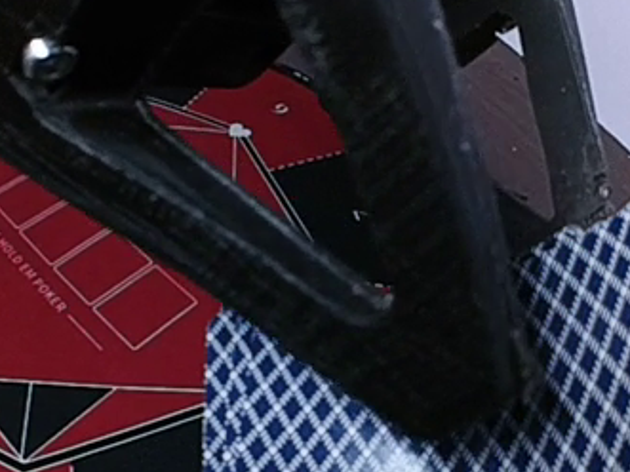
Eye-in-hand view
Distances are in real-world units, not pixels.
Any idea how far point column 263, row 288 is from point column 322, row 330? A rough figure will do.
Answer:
approx. 8 mm
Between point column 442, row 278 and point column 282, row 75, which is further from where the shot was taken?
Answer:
point column 282, row 75
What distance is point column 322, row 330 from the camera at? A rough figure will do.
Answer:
approx. 70 mm
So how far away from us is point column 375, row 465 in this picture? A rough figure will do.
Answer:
approx. 73 mm
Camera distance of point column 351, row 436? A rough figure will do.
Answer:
approx. 76 mm
